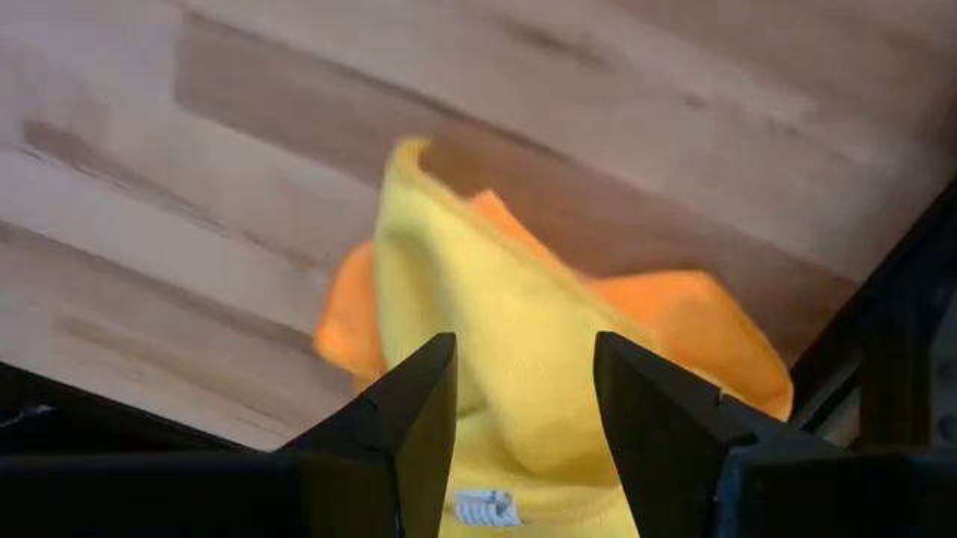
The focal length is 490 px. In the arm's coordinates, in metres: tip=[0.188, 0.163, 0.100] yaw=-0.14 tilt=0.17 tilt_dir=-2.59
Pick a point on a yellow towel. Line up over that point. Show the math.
Yellow towel: pixel (503, 336)
Where the gripper would land: (546, 196)
Gap right in the picture ≈ -0.012 m
Gap up in the picture ≈ -0.033 m
Picture right, in the arm's axes = (cos(yaw), sin(yaw)) = (cos(-0.14), sin(-0.14)) = (0.990, -0.140)
Picture up, in the arm's axes = (-sin(yaw), cos(yaw)) = (0.140, 0.990)
Move = gap right · picture right + gap up · picture up = -0.012 · (0.990, -0.140) + (-0.033) · (0.140, 0.990) = (-0.017, -0.031) m
Goal = tip + move = (0.188, 0.163) + (-0.017, -0.031) = (0.171, 0.132) m
Distance to move = √((-0.017)² + (-0.031)²) = 0.035 m
Already lined up (within 0.02 m)? 0.035 ≥ 0.02, so no
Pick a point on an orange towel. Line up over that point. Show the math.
Orange towel: pixel (705, 336)
Where the gripper would land: (546, 196)
Gap right in the picture ≈ 0.074 m
Gap up in the picture ≈ -0.057 m
Picture right, in the arm's axes = (cos(yaw), sin(yaw)) = (cos(-0.14), sin(-0.14)) = (0.990, -0.140)
Picture up, in the arm's axes = (-sin(yaw), cos(yaw)) = (0.140, 0.990)
Move = gap right · picture right + gap up · picture up = 0.074 · (0.990, -0.140) + (-0.057) · (0.140, 0.990) = (0.065, -0.067) m
Goal = tip + move = (0.188, 0.163) + (0.065, -0.067) = (0.253, 0.096) m
Distance to move = √(0.065² + (-0.067)²) = 0.093 m
Already lined up (within 0.02 m)? 0.093 ≥ 0.02, so no
